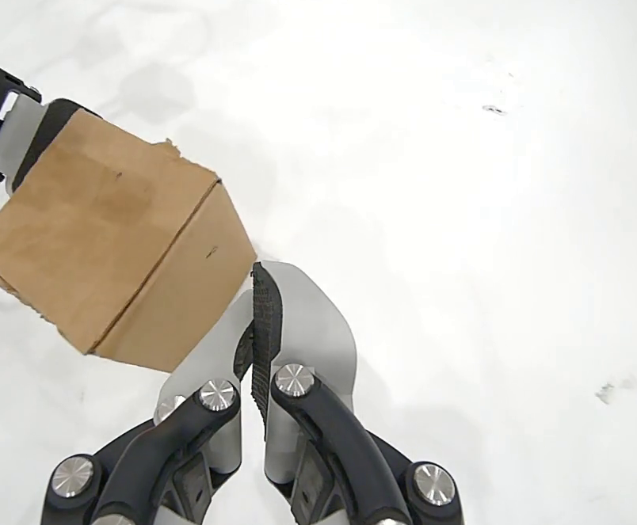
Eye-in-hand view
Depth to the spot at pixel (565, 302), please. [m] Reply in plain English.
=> The z-distance from the camera to the spot at pixel (565, 302) is 0.19 m.
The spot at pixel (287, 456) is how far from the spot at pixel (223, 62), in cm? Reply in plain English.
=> The spot at pixel (223, 62) and the spot at pixel (287, 456) are 26 cm apart.
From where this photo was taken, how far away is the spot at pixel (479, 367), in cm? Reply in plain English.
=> The spot at pixel (479, 367) sits 19 cm from the camera.
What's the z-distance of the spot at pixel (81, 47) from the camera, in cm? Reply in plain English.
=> The spot at pixel (81, 47) sits 28 cm from the camera.
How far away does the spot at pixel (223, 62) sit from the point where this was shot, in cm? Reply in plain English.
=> The spot at pixel (223, 62) lies at roughly 26 cm from the camera.
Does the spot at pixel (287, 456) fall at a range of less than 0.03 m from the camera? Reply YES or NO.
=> NO
